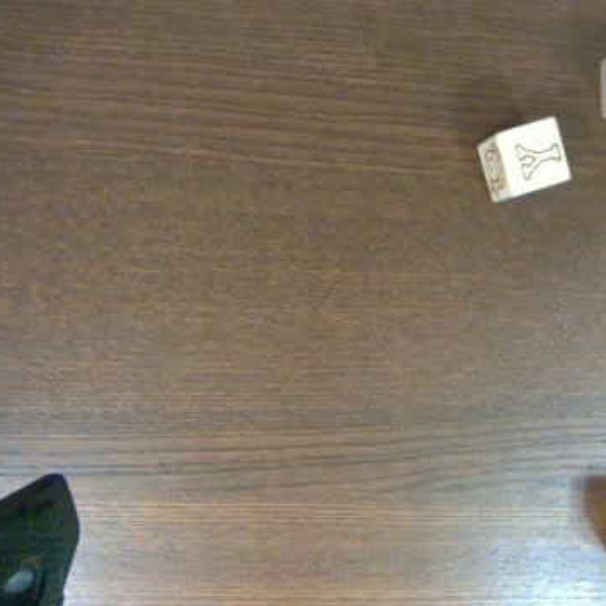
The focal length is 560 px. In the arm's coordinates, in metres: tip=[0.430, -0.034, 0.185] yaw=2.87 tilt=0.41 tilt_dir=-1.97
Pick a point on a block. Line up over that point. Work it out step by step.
Block: pixel (525, 160)
Going straight down, the gripper lands at: (327, 355)
Gap right in the picture: about 0.090 m
Gap up in the picture: about 0.095 m
Picture right, in the arm's axes = (cos(yaw), sin(yaw)) = (cos(2.87), sin(2.87)) = (-0.963, 0.268)
Picture up, in the arm's axes = (-sin(yaw), cos(yaw)) = (-0.268, -0.963)
Move = gap right * picture right + gap up * picture up = 0.090 * (-0.963, 0.268) + 0.095 * (-0.268, -0.963) = (-0.112, -0.067) m
Target = tip + move = (0.430, -0.034) + (-0.112, -0.067) = (0.318, -0.101) m
Length of the move = sqrt((-0.112)^2 + (-0.067)^2) = 0.131 m
Already lined up (within 0.02 m)? 0.131 >= 0.02, so no
